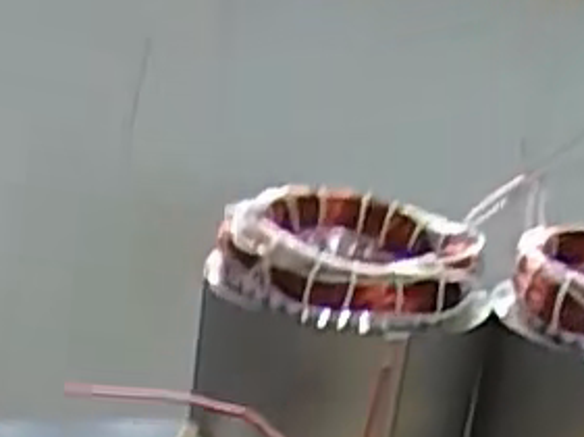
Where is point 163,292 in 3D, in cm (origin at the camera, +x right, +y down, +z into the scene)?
(-15.3, 8.8, 142.7)

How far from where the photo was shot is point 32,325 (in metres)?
1.45

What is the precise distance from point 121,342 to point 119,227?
19.0 cm

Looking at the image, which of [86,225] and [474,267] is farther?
[86,225]

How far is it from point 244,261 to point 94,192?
2.224ft

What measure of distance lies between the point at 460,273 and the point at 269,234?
102mm

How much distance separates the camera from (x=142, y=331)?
146.9 cm

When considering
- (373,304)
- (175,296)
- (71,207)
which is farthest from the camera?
(175,296)

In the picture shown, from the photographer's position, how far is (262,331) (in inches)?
24.62

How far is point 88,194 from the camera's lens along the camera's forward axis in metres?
1.27

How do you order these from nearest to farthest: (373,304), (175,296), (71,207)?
(373,304) < (71,207) < (175,296)

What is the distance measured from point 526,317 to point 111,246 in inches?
30.18

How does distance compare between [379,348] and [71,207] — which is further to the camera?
[71,207]

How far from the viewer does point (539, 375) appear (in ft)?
2.02

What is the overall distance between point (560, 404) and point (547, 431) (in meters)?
0.02

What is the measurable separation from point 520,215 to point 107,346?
0.87 m

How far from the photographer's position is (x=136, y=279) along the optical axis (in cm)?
140.0

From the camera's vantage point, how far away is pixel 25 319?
56.94 inches

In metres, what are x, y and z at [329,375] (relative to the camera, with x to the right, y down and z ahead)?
(0.020, 0.082, 0.625)

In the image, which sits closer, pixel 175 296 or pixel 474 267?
pixel 474 267

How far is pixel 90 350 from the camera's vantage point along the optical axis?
1468 mm

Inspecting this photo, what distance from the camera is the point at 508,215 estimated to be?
662 millimetres

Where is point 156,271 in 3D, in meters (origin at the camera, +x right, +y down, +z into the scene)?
(-0.155, 0.061, 1.382)
